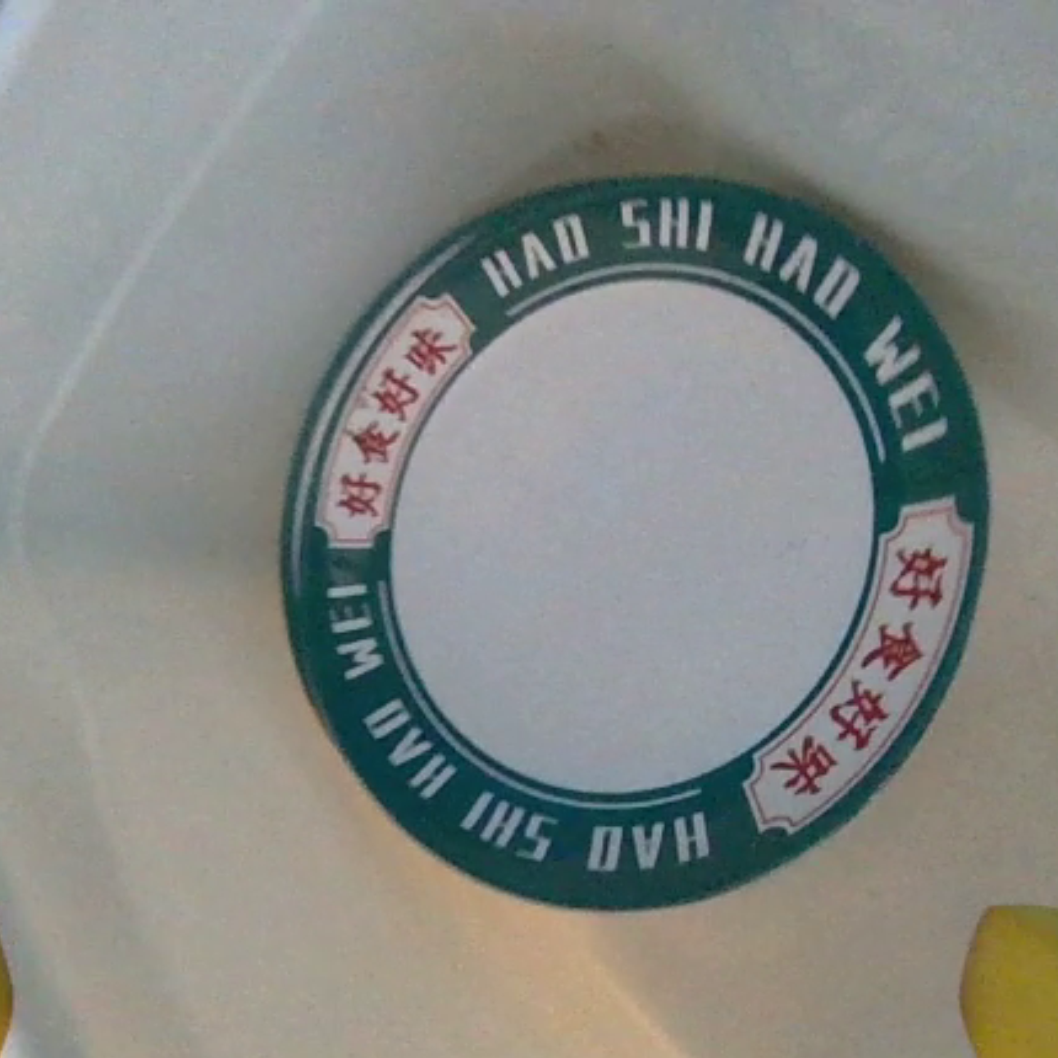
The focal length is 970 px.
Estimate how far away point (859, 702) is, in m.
0.225
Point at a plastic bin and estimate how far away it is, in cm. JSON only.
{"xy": [156, 202], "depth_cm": 22.9}
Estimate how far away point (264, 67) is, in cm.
21.7
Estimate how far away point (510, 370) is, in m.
0.271
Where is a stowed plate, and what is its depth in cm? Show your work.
Position in the image: (638, 517)
Edges: (637, 180), (637, 906)
Span in the image = 906 - 180 = 726 px
True span ~ 18.3 cm
Distance from the camera = focal length * true span / span in the image = 970 * 18.3 / 726 = 24.5 cm
